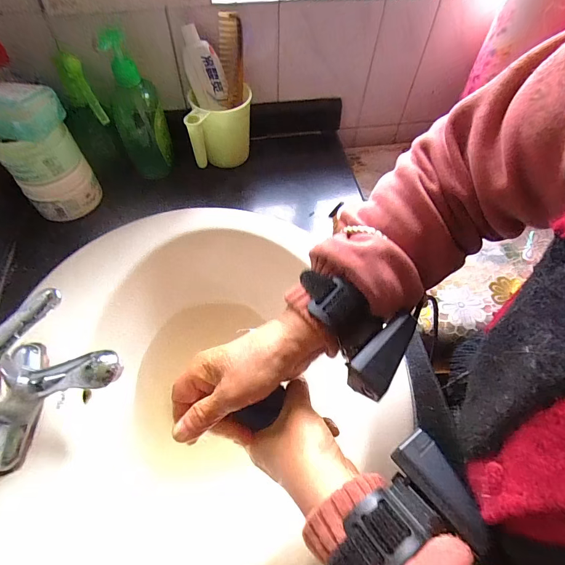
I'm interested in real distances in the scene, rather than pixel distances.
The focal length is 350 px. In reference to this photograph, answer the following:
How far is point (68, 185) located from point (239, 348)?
14.19 inches

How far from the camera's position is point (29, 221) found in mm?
463

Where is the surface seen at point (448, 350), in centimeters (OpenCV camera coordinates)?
(21.2, 8.6, 44.8)

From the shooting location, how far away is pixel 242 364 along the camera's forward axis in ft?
0.826

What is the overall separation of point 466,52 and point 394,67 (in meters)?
0.119

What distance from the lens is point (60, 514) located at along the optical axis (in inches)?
12.03

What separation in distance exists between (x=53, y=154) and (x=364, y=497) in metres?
0.484

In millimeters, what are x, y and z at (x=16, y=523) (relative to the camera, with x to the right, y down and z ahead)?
(-225, 204, 298)

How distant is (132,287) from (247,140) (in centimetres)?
26.8

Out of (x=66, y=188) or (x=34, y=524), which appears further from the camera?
(x=66, y=188)

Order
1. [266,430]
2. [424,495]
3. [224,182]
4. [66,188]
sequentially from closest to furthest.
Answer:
[424,495]
[266,430]
[66,188]
[224,182]

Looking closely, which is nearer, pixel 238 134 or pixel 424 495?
pixel 424 495

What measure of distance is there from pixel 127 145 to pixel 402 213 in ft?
1.347

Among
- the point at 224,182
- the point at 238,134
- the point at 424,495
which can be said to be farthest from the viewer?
the point at 224,182

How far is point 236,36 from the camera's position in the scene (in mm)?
468

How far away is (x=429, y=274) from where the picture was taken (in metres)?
0.287

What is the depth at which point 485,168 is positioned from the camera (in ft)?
0.783

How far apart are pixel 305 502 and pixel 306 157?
0.541 meters

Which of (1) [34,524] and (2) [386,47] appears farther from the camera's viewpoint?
(2) [386,47]

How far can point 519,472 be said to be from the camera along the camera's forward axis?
0.509ft

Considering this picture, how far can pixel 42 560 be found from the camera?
0.286m

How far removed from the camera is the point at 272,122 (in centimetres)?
59.4

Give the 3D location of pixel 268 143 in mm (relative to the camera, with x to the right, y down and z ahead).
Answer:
(-23, -233, 593)
